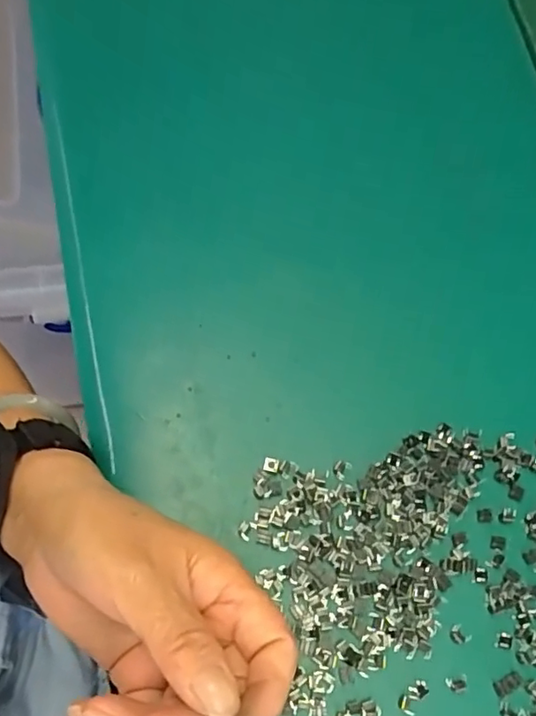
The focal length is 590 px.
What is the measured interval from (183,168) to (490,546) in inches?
28.03

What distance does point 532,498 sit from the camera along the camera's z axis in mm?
286

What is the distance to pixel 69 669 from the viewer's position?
361 millimetres

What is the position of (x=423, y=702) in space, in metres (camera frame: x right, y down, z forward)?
(0.070, 0.154, 0.237)

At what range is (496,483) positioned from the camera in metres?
0.288

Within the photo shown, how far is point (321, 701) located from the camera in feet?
0.771

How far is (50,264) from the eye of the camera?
752mm

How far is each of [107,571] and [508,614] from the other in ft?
0.603

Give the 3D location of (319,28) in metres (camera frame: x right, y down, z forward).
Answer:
(0.044, -0.264, 0.577)

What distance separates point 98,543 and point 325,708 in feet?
0.406

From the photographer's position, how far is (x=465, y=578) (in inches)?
10.40

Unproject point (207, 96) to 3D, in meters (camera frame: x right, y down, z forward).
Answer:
(-0.067, -0.279, 0.759)

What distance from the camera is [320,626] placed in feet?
0.821

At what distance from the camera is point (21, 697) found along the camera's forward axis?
32.8cm

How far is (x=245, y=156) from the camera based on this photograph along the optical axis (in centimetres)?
78.8

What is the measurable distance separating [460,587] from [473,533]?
28 millimetres
